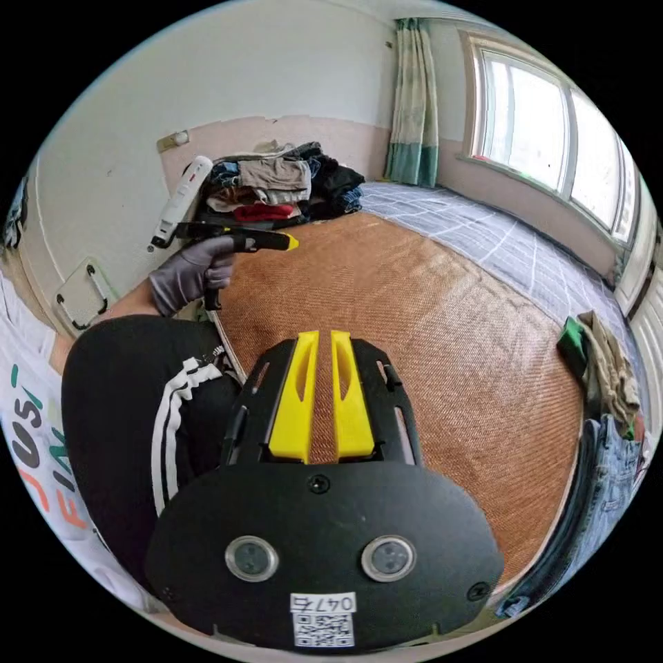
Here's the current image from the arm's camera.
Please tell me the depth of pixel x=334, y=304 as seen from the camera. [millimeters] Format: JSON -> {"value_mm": 358}
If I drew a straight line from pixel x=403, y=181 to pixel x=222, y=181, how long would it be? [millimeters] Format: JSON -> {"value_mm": 1732}
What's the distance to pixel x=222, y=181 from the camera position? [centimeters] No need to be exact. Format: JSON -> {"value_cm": 37}
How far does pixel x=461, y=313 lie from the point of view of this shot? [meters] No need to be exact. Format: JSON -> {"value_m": 0.34}
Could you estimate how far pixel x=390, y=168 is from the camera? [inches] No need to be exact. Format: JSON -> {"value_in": 56}
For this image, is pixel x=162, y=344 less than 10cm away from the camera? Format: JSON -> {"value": false}
